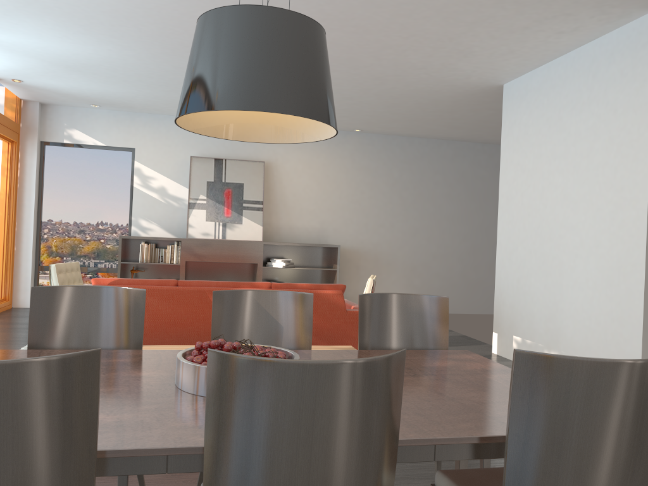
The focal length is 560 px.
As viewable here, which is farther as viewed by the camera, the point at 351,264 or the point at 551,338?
the point at 351,264

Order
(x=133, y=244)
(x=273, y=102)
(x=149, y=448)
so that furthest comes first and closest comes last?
1. (x=133, y=244)
2. (x=273, y=102)
3. (x=149, y=448)

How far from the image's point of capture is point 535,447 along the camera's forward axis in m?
1.41

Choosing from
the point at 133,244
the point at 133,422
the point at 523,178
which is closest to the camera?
the point at 133,422

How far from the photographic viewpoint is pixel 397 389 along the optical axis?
52.3 inches

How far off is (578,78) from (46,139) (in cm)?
754

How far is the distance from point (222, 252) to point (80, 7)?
4.42 meters

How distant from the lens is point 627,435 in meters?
1.38

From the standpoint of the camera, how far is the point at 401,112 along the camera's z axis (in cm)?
823

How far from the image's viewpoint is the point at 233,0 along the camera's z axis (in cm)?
459

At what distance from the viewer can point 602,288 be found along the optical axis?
4843 mm

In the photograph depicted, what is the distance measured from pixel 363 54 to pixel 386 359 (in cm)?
499

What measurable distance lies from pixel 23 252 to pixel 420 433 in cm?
853

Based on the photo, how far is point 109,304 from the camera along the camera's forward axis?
2.57m

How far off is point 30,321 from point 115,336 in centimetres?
35

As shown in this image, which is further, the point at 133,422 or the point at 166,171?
the point at 166,171

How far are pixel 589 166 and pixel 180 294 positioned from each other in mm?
3761

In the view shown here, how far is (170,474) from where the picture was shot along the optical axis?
112 inches

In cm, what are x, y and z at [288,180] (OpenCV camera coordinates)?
(-60, -99, 956)

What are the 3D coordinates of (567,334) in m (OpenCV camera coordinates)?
(2.29, 0.90, 5.26)

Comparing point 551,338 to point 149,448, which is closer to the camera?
point 149,448

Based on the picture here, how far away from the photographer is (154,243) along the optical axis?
28.0 feet

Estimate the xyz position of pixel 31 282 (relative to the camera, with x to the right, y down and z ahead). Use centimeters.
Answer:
(-448, 68, 859)
